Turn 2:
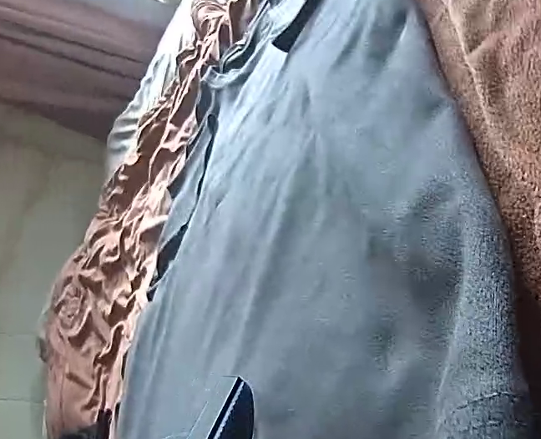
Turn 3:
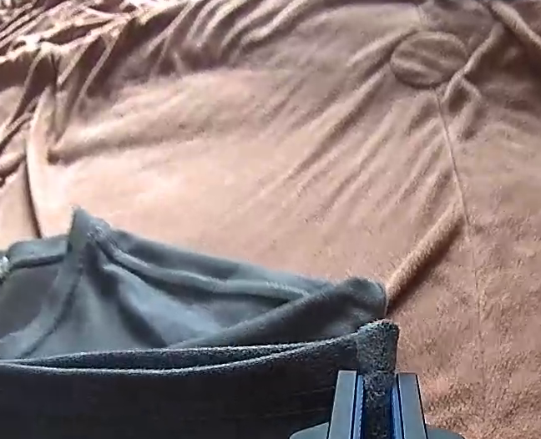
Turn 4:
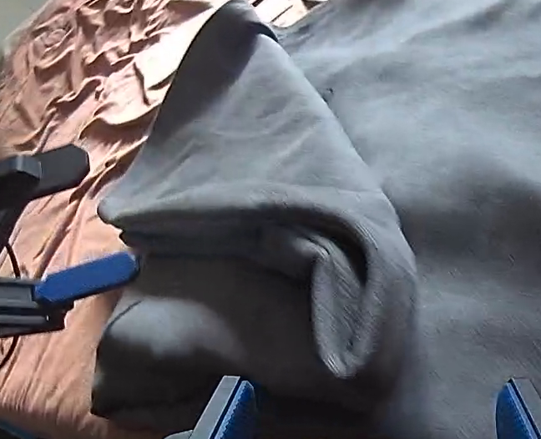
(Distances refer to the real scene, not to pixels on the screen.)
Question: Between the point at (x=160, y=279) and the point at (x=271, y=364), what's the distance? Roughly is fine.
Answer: 0.1 m

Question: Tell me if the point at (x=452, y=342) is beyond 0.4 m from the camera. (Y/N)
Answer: N

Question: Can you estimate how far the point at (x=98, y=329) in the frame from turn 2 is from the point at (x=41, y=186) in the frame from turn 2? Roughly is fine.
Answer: 1.1 m

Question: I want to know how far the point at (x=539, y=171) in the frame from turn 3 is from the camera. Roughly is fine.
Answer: 0.3 m

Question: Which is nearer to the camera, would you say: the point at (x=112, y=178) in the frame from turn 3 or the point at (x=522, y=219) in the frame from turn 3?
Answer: the point at (x=522, y=219) in the frame from turn 3

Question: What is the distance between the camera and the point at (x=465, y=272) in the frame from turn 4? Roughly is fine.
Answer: 0.2 m

